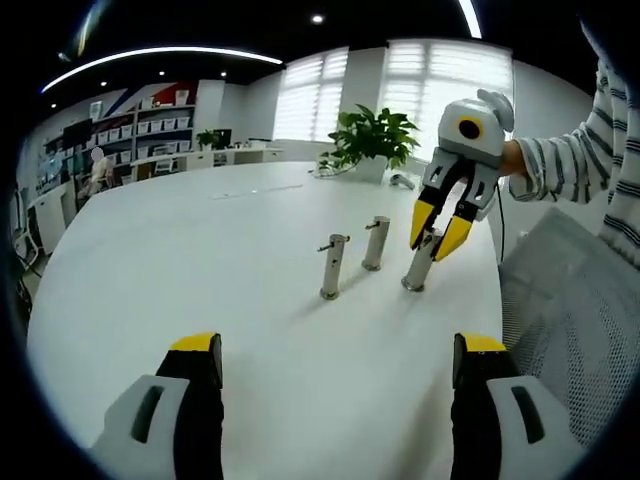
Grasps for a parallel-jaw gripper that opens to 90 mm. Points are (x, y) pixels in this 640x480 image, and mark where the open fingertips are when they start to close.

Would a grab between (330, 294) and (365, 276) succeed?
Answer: No

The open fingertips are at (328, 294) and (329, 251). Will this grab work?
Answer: Yes

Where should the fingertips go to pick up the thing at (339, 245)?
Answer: [[307, 265], [351, 268]]

